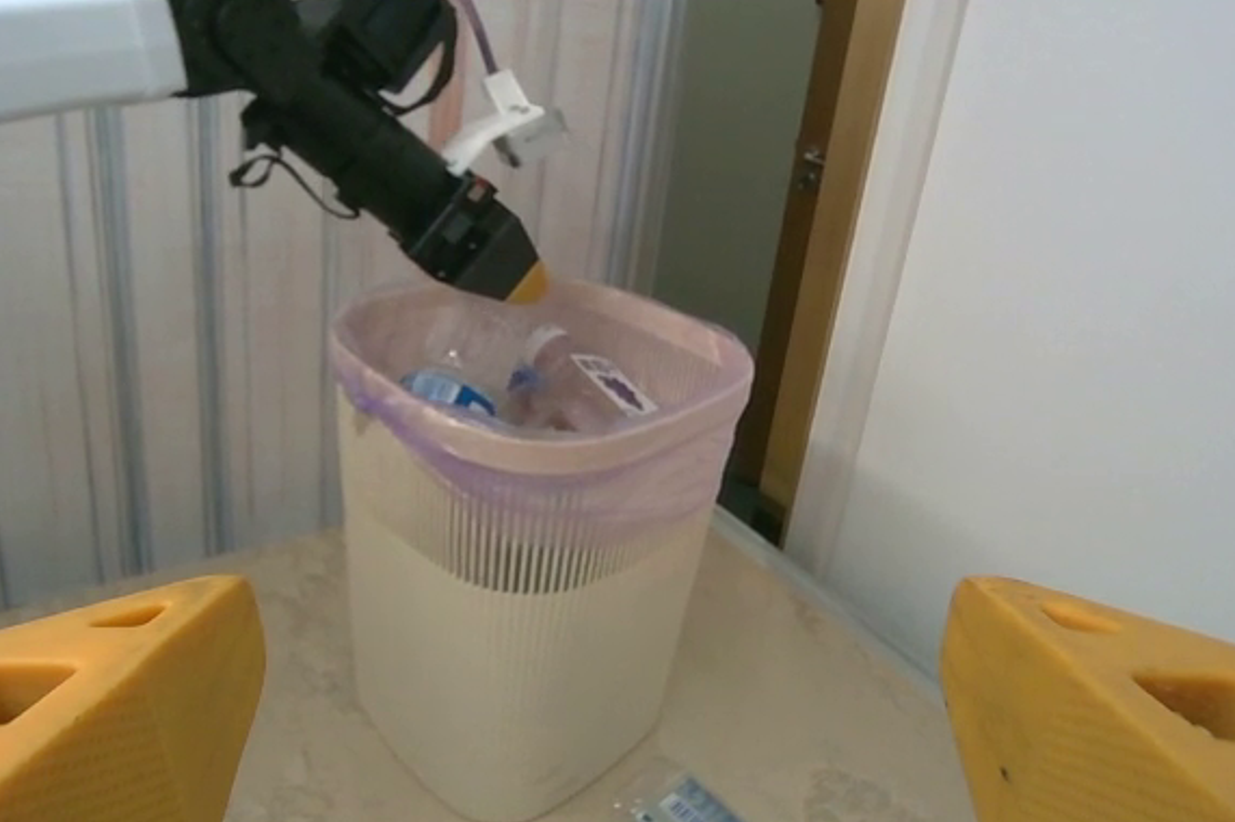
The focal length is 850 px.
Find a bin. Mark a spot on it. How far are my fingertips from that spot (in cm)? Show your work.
Where the fingertips would meet: pixel (602, 616), depth ≈ 9.4 cm
Bin: pixel (522, 567), depth ≈ 48.1 cm
Ahead = object depth - fingertip depth = 48.1 - 9.4 = 38.7 cm
Right of the fingertips ≈ -4.2 cm
Down from the fingertips ≈ 11.2 cm
Straight-line distance = sqrt(ahead^2 + right^2 + down^2) = sqrt(38.7^2 + (-4.2)^2 + 11.2^2) = 40.5 cm
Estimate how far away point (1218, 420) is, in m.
0.608
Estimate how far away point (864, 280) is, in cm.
86.3
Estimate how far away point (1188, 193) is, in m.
0.609
